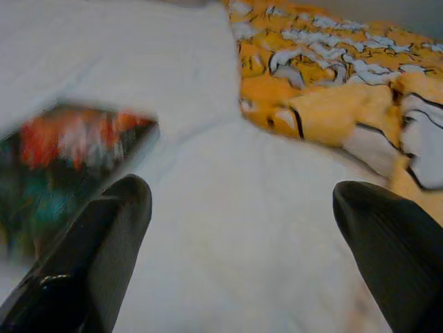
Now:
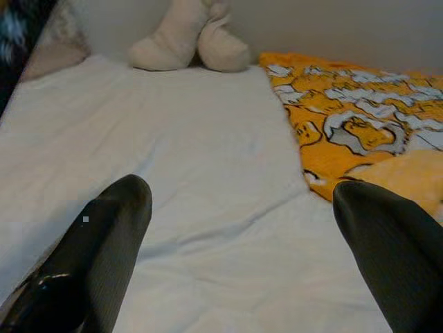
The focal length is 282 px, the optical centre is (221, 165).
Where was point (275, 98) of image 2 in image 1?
[230, 34]
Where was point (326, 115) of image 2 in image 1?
[274, 52]
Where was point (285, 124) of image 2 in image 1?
[233, 58]
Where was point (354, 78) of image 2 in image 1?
[314, 23]
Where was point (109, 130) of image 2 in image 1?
[38, 50]
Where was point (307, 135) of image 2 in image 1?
[251, 68]
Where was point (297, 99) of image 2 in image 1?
[251, 36]
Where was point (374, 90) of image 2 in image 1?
[330, 35]
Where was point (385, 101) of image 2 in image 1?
[337, 45]
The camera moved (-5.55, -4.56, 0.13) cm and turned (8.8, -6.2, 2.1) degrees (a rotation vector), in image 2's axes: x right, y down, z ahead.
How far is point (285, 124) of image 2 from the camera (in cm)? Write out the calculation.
Match in image 1: (233, 58)
Lens distortion: small
With the camera's turn undone = (233, 58) rotated by (-8.8, 6.2, -2.1) degrees = (260, 104)
Disparity in x = 260 − 285 = -25 px
Pixels from centre = 260 − 221 = 39 px
Depth = (focal length × move right − pixels from centre × move ahead) / disparity = (282 × (-5.55) − 39 × 0.13) / (-25) = (-1565.1 − 5.07) / (-25) = -1570.17 / (-25) = 62.8 cm
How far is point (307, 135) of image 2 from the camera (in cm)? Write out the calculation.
Match in image 1: (251, 68)
Lens distortion: small
With the camera's turn undone = (251, 68) rotated by (-8.8, 6.2, -2.1) degrees = (278, 112)
Disparity in x = 278 − 307 = -29 px
Pixels from centre = 278 − 221 = 57 px
Depth = (focal length × move right − pixels from centre × move ahead) / disparity = (282 × (-5.55) − 57 × 0.13) / (-29) = (-1565.1 − 7.41) / (-29) = -1572.51 / (-29) = 54.2 cm
